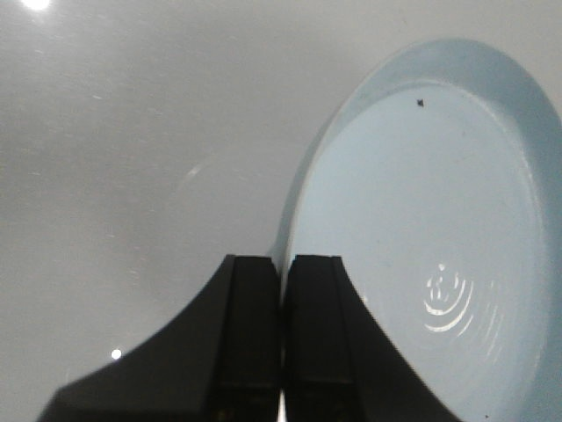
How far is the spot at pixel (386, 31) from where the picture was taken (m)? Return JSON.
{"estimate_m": 0.279}
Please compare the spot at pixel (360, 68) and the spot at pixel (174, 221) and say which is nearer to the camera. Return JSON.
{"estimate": "spot at pixel (174, 221)"}
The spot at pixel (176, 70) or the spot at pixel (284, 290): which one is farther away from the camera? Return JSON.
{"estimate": "spot at pixel (176, 70)"}
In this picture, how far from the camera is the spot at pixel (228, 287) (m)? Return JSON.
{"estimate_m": 0.098}
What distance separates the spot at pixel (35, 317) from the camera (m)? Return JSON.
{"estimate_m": 0.189}
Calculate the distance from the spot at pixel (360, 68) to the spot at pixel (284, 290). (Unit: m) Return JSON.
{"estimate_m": 0.194}
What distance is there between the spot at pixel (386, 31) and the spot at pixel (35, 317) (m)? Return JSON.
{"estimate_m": 0.252}
